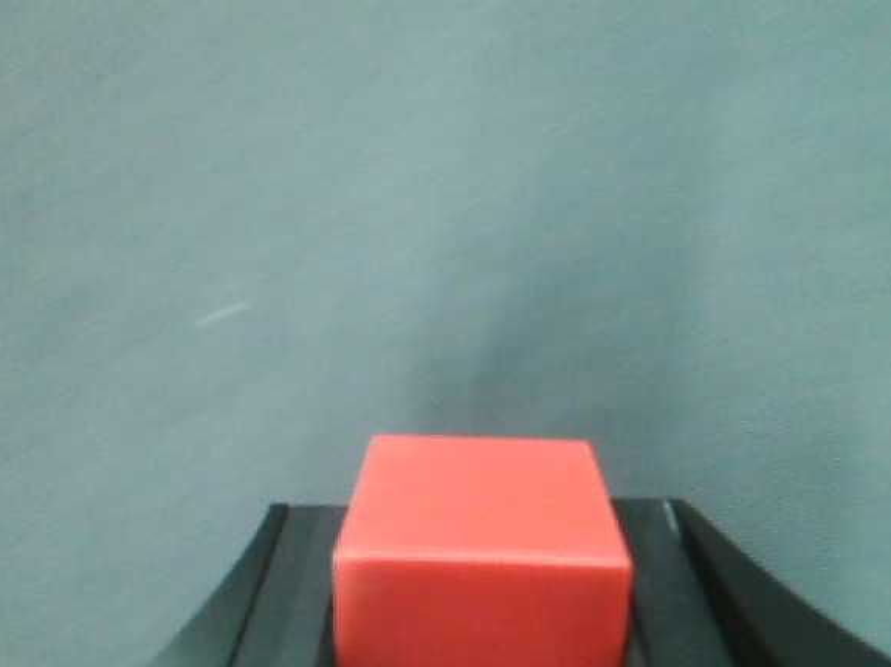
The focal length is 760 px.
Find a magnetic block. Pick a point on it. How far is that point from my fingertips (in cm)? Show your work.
Where the fingertips would meet: at (469, 532), depth ≈ 12.0 cm
Magnetic block: at (484, 565), depth ≈ 8.4 cm
Forward = object depth - fingertip depth = 8.4 - 12.0 = -3.6 cm
Right of the fingertips ≈ 0.2 cm
Down from the fingertips ≈ -0.5 cm
Straight-line distance = √(forward² + right² + down²) = √((-3.6)² + 0.2² + (-0.5)²) = 3.6 cm
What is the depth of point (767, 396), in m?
0.262
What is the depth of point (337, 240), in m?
0.279
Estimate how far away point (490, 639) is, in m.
0.088
